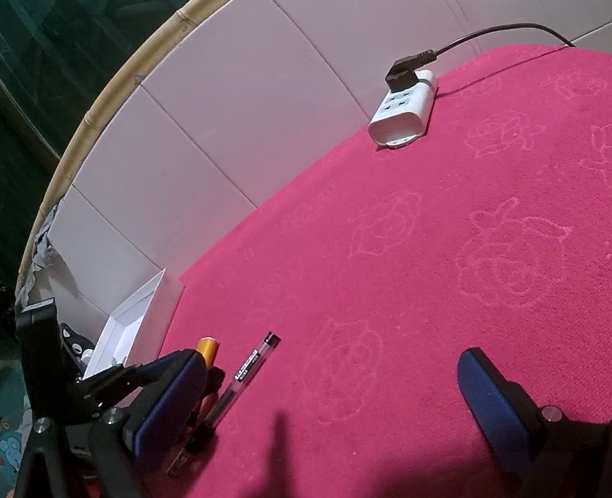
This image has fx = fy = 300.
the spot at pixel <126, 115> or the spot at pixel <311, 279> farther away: the spot at pixel <126, 115>
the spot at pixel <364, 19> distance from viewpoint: 291 mm
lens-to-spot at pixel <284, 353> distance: 185 mm
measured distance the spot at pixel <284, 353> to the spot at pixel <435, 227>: 123 mm
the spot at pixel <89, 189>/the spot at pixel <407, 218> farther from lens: the spot at pixel <89, 189>
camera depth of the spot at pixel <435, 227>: 169 mm
